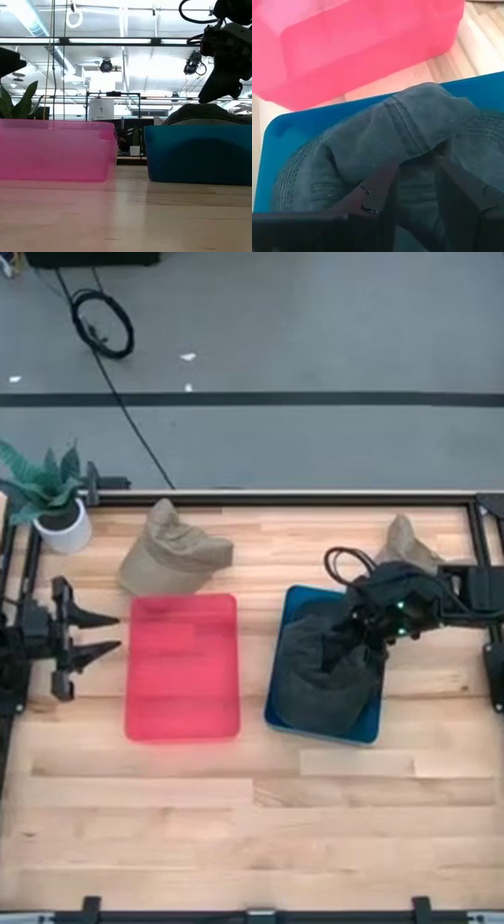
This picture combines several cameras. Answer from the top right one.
How far apart sideways are the gripper tips and the blue bin at 503,88, and in what direction?
Answer: 8.4 cm to the right
Please find the distance between the dark grey hat at 414,140 and the gripper's fingertips.
Answer: ~2.9 cm
How far does the pink bin at 343,38 sit to either side of the jaws?
Answer: 9.1 cm to the left
Would a 60 cm advance of the TCP along its approach vector fall short of the pink bin at 343,38?
Answer: No
In the direction the gripper is pointing, how far off is the blue bin at 503,88?
Answer: ~10.6 cm
